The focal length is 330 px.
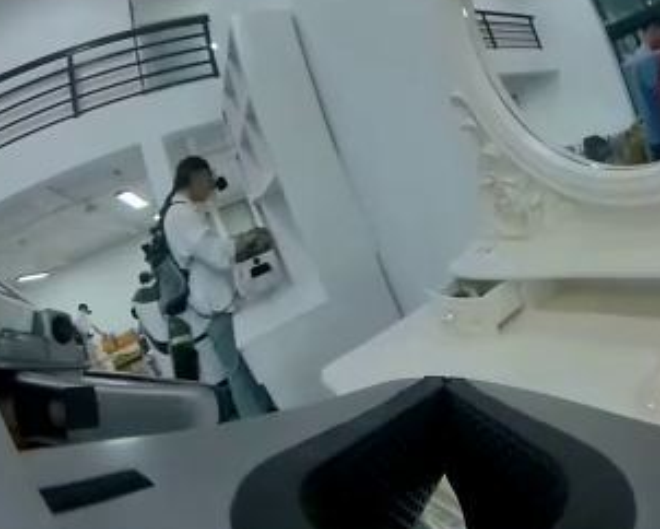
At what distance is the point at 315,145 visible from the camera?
123.6 centimetres

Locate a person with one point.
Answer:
(208, 274)

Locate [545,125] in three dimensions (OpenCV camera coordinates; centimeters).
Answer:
(34.2, -22.9, 43.0)

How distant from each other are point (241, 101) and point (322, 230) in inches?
25.99

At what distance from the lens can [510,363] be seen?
40.6 centimetres

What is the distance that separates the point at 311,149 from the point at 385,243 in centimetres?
45.0

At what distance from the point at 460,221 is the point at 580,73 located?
1.551 feet

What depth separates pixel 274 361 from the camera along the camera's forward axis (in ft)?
4.08

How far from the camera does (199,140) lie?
3503 millimetres

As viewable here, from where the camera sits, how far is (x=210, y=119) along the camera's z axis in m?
3.32

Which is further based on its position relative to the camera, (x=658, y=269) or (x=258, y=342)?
(x=258, y=342)

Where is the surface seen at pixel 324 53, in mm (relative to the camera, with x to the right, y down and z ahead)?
(-63, -735, 1068)

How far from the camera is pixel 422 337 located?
611 millimetres

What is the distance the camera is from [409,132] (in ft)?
2.67

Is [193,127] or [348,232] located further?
[193,127]

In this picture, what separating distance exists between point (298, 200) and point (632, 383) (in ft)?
3.75

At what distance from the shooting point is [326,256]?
4.195ft

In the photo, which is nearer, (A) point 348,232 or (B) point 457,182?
(B) point 457,182
